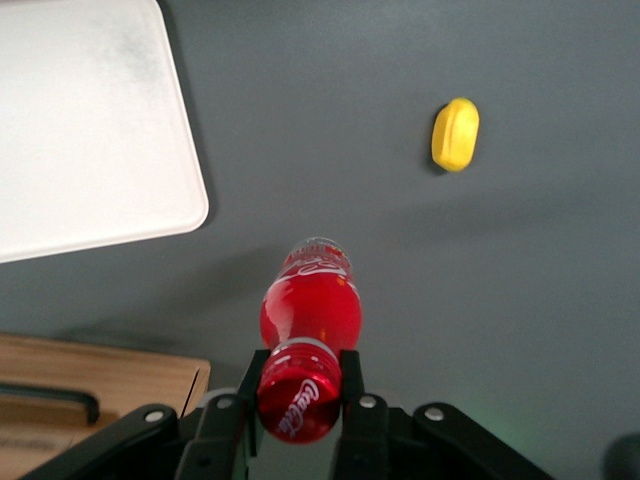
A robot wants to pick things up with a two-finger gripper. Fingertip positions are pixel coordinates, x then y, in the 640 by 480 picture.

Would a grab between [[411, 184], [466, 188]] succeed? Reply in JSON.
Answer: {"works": false, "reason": "misses"}

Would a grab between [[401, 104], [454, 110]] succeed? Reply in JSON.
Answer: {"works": false, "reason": "finger_hits_object"}

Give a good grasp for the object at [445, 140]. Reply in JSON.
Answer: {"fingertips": [[442, 172], [454, 94]]}

